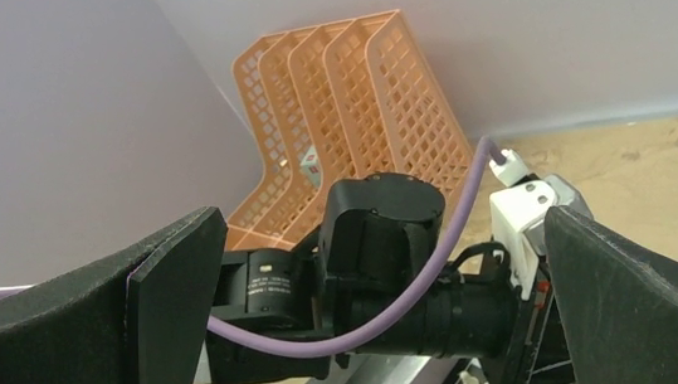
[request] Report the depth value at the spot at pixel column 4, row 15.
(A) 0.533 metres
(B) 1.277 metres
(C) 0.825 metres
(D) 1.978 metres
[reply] (C) 0.825 metres
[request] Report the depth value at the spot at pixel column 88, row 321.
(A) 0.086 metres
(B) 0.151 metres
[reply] (A) 0.086 metres
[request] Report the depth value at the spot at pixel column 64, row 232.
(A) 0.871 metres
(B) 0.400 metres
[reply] (A) 0.871 metres
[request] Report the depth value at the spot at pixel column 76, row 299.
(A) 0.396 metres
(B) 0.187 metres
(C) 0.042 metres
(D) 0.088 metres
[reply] (D) 0.088 metres
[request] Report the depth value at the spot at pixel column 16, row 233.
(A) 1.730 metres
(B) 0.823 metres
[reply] (B) 0.823 metres
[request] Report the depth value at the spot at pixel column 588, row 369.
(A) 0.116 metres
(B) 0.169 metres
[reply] (A) 0.116 metres
